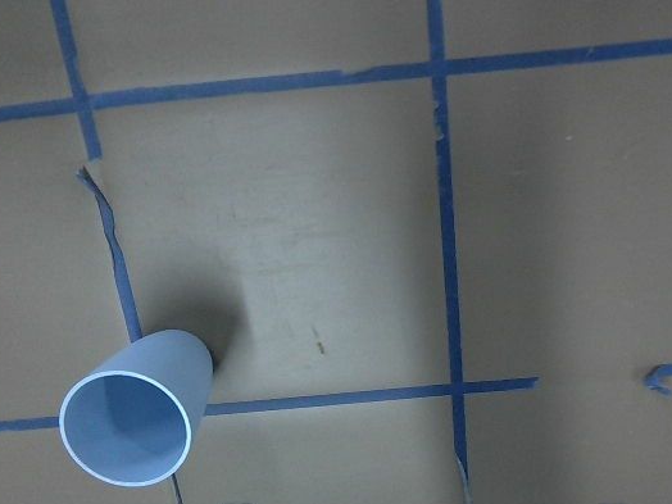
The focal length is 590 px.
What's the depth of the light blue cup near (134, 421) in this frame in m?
0.420 m
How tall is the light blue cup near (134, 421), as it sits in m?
0.103 m
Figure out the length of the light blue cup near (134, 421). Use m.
0.112 m
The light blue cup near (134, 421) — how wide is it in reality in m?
0.079 m
